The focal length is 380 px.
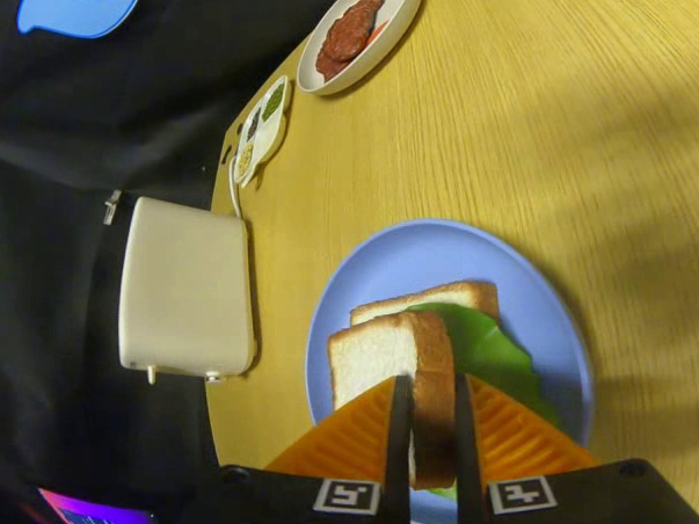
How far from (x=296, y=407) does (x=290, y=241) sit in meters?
0.193

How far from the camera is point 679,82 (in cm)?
10.9

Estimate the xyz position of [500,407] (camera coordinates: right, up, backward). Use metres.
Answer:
(0.048, -0.058, -0.113)

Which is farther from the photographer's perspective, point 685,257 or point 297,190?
point 297,190

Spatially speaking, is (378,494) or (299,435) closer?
(378,494)

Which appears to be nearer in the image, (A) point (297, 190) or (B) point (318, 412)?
(B) point (318, 412)

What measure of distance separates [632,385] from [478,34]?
0.946 ft

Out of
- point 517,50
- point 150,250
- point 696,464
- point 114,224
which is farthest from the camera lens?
point 114,224

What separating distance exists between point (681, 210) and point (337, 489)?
174mm

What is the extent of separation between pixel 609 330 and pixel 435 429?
0.098 metres

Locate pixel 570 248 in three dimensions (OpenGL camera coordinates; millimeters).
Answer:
(107, 6, -163)

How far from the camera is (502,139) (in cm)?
20.3

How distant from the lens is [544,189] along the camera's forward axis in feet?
0.582

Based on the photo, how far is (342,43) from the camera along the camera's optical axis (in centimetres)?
34.2

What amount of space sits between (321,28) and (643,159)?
1.504 ft

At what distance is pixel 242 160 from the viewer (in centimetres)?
56.5

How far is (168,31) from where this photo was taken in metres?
0.521

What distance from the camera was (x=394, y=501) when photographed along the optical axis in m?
0.073

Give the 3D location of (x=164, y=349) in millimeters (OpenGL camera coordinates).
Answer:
(-202, -108, -362)

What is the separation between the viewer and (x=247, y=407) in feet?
1.478

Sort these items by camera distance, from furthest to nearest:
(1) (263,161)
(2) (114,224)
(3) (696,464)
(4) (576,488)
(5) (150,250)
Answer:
(2) (114,224) → (1) (263,161) → (5) (150,250) → (3) (696,464) → (4) (576,488)

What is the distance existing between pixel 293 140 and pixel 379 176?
0.204m

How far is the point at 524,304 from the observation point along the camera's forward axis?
0.164m
